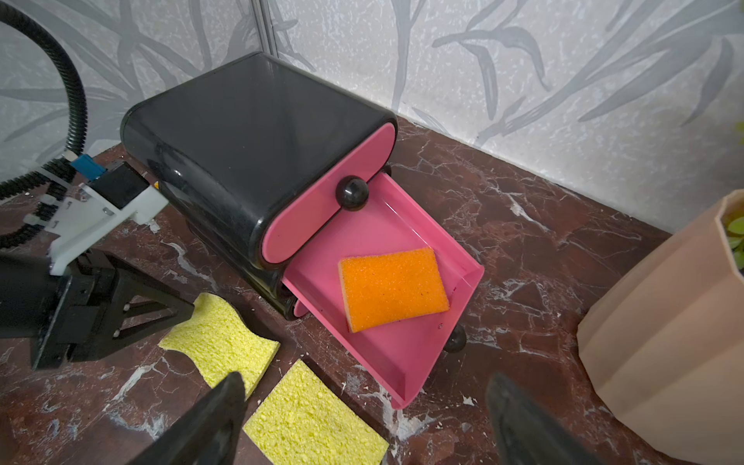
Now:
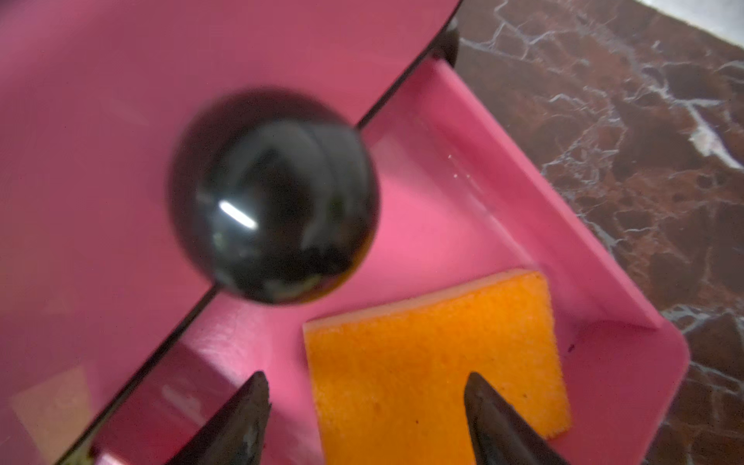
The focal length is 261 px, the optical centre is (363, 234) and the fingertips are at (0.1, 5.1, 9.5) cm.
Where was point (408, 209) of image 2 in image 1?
[377, 225]
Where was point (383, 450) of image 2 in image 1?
[370, 303]
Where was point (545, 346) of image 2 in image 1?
[435, 274]
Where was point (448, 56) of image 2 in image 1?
[388, 172]
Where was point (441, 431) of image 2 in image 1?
[393, 300]
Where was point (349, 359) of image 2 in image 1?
[357, 269]
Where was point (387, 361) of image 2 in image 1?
[371, 271]
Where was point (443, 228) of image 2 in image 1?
[392, 233]
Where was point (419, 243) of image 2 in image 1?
[382, 237]
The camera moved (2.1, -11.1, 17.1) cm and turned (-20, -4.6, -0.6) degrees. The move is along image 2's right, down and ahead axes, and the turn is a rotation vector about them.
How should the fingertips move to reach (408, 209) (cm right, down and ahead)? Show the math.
Match in image 1: (377, 225)
Lens distortion: small
Corrected for the turn = (377, 225) rotated by (20, 4.6, 0.6) degrees = (401, 128)
Shift in y = 128 − 209 = -81 px
Pixels from centre = 128 − 234 = -106 px
Depth = (focal length × move down − pixels from centre × move ahead) / shift = (261 × (-11.1) − (-106) × 17.1) / (-81) = (-2897.1 − (-1812.6)) / (-81) = -1084.5 / (-81) = 13.4 cm
Right of the camera = (x − centre x) × depth / focal length = (408 − 363) × 13.4 / 261 = 2.3 cm
Down from the camera = (y − centre y) × depth / focal length = (209 − 234) × 13.4 / 261 = -1.3 cm
Offset = (right, down, depth) − fingertips = (2.3, -1.3, 13.4) − (0.1, 5.1, 9.5) = (2.2, -6.4, 3.9) cm
Is that point where the fingertips would close? no
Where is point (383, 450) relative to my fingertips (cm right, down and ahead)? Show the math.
Match in image 1: (370, 303)
Lens distortion: small
Corrected for the turn = (370, 303) rotated by (20, 4.6, 0.6) degrees = (391, 211)
Shift in y = 211 − 450 = -239 px
Pixels from centre = 211 − 234 = -23 px
Depth = (focal length × move down − pixels from centre × move ahead) / shift = (261 × (-11.1) − (-23) × 17.1) / (-239) = (-2897.1 − (-393.3)) / (-239) = -2503.8 / (-239) = 10.5 cm
Right of the camera ≈ 0.8 cm
Down from the camera ≈ 8.1 cm
Offset = (right, down, depth) − fingertips = (0.8, 8.1, 10.5) − (0.1, 5.1, 9.5) = (0.7, 3.0, 1.0) cm
Is that point where the fingertips would close? no
